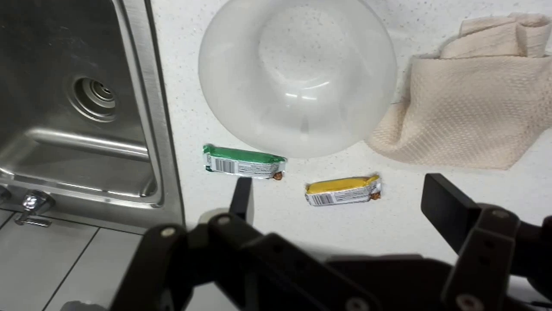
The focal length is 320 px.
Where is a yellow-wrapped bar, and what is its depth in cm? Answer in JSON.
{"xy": [342, 191], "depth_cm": 50.1}
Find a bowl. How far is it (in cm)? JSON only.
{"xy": [301, 125], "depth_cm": 42.3}
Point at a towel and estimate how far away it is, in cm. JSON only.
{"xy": [479, 112], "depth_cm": 39.8}
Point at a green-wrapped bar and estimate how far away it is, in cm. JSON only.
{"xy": [246, 162], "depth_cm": 50.0}
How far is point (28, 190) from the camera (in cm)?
66.2
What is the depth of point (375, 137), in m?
0.446
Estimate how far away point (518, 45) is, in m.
0.342
